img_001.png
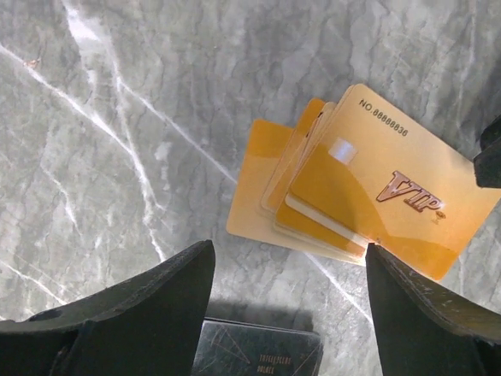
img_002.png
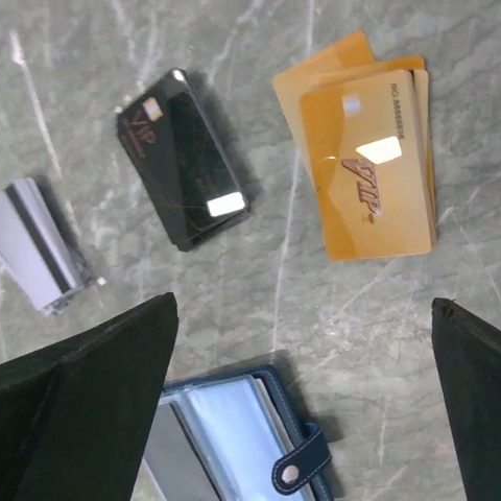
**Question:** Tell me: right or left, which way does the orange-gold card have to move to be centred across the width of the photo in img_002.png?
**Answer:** left

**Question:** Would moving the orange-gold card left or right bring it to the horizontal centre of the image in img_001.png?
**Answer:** left

